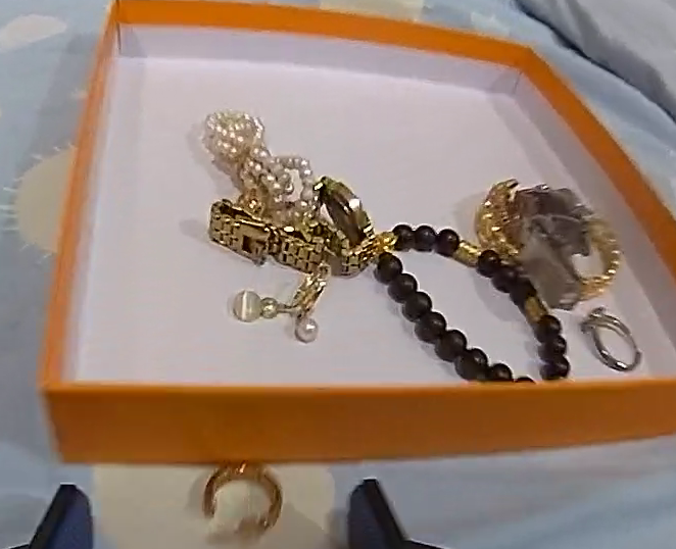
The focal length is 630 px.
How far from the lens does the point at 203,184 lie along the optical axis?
207 millimetres

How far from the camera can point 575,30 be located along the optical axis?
406mm

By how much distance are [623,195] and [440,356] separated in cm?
12.3

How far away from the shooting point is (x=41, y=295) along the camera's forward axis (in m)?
0.159

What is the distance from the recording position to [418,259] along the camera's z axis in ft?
0.670

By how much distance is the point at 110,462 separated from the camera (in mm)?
128

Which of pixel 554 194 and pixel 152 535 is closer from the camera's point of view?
pixel 152 535

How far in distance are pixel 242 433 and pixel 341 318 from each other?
5.9 centimetres

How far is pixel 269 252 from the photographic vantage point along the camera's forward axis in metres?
0.188

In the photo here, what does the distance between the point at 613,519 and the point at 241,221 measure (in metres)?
0.133

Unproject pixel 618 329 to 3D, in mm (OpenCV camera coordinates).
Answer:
(99, 17, 205)

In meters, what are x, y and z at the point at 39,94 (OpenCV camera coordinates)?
(-0.117, -0.076, 0.226)

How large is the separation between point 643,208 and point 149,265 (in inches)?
7.32

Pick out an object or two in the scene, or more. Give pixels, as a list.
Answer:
- gold ring (240, 498)

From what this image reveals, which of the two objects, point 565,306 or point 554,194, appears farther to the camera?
point 554,194

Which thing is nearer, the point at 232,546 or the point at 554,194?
the point at 232,546

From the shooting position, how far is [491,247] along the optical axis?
0.214 m

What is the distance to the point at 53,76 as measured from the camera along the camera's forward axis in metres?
0.238
